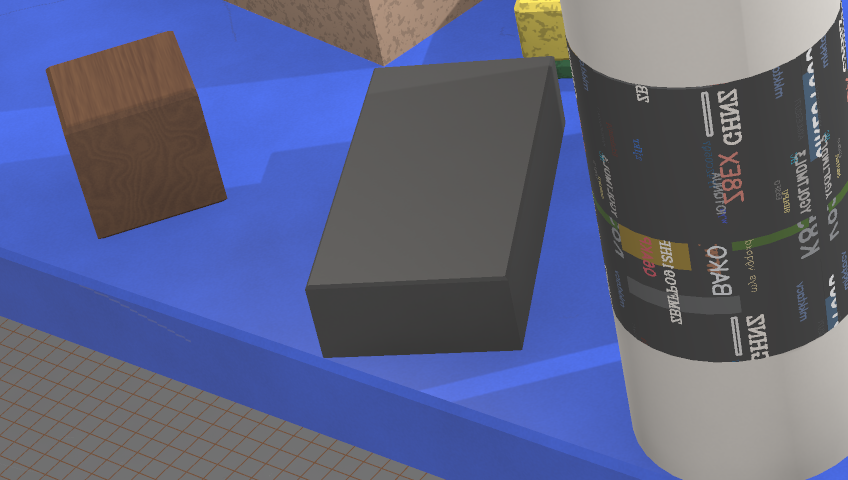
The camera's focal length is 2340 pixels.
(1) Can you tell me which is farther away, point (224, 469) or the cube seen at (136, 134)?
Solution: Point (224, 469) is the farther one.
(2) Can you tell me which is farther away, the box seen at (440, 211) or point (247, 40)?
Solution: Point (247, 40) is the farther one.
(3) Can you tell me which is farther away, point (222, 430) or point (702, 447)?
Solution: Point (222, 430) is the farther one.
(4) How far away from the viewer does point (750, 325) sit? (in centimeters)
Solution: Close to 52.3 centimetres.
(5) In this photo, does point (821, 302) lie less than 70 centimetres from the point the shot was taken from? Yes or no?
Solution: Yes.
(6) how far the box seen at (440, 211) from the cube seen at (136, 134)
(in centimeters)
Solution: About 10.1 centimetres.
(7) Give me the range from the camera to point (666, 452). (in centimeters)
Solution: Around 55.9 centimetres.
